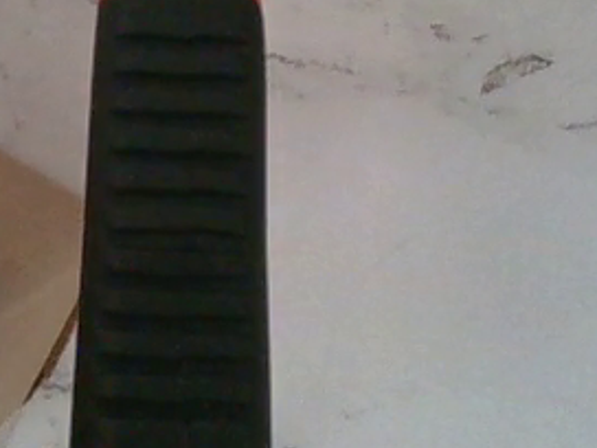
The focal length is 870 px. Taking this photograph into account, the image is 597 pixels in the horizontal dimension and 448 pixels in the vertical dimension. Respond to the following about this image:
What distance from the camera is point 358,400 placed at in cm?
18.9

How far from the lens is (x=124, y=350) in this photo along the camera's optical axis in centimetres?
6.2

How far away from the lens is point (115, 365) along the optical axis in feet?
0.203

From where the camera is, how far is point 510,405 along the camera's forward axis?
7.51 inches

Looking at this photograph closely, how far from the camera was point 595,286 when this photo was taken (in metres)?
0.190

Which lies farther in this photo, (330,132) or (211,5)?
(330,132)

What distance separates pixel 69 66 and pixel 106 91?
12.3 centimetres

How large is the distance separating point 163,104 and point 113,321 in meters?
0.017

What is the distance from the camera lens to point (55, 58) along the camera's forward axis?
0.597 ft

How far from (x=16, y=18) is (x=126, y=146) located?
0.432ft

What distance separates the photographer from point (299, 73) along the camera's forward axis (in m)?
0.185

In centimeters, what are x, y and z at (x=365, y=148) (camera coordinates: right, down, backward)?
(1.3, -1.6, -18.6)

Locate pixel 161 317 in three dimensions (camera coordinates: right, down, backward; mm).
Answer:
(-10, 7, -63)

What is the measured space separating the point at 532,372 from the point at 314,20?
0.281 ft

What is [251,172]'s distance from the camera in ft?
0.221
